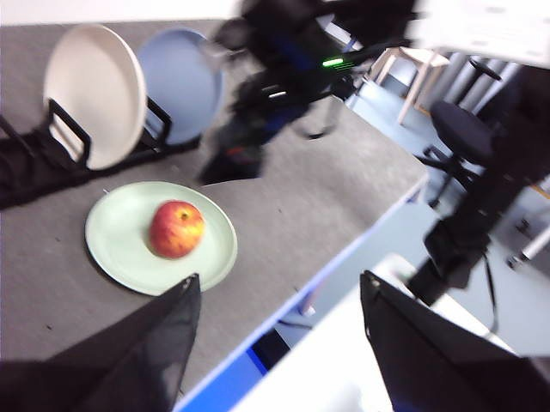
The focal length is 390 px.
Query: how far ahead of the gripper tips is the apple at pixel [178, 228] along its axis
Answer in cm.
Result: 35.9cm
Query: Which way should I jog the tool to line it up with the apple at pixel [178, 228], left or right?
Result: left
